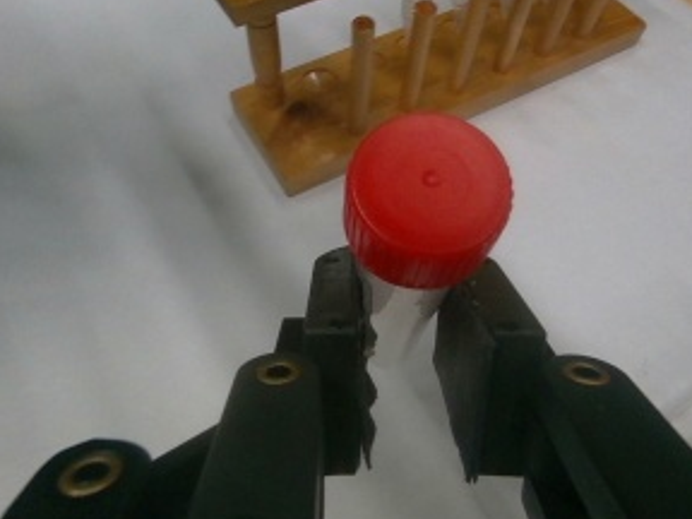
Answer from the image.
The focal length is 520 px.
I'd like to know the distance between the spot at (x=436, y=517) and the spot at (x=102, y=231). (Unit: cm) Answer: around 19.1 cm
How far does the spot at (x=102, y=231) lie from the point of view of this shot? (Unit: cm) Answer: around 24.6 cm
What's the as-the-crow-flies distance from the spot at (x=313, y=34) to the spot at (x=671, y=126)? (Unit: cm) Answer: around 21.2 cm
